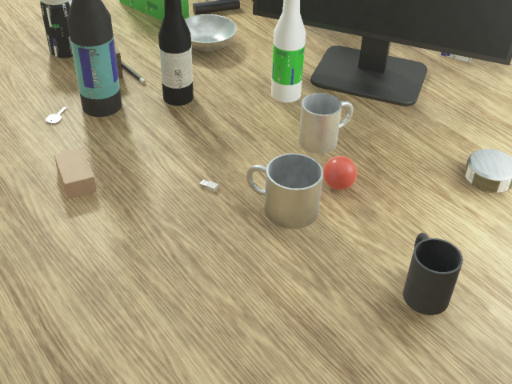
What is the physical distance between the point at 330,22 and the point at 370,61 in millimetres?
118

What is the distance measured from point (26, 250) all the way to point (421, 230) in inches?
24.15

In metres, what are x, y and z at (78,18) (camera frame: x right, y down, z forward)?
(-0.303, -0.296, 1.156)

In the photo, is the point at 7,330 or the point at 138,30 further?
the point at 138,30

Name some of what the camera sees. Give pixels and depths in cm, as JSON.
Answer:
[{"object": "bowl", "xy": [210, 31], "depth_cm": 152.3}]

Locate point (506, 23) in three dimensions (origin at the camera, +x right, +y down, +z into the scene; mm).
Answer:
(460, -310, 1243)

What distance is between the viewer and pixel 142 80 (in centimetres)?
136.8

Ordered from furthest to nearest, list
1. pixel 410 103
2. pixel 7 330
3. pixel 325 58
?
pixel 325 58 → pixel 410 103 → pixel 7 330

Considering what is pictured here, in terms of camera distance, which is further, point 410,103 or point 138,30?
point 138,30

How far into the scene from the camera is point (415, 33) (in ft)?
4.32

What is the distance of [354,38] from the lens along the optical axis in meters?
1.54

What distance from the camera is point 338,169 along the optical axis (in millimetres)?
1105

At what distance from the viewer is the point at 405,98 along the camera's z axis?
4.392ft

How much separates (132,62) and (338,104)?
48.4cm

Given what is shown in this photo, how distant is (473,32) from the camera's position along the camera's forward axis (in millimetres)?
1275

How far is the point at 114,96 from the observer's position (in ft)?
4.17

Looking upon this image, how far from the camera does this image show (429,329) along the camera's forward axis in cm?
93.0

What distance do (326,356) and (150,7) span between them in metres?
1.00
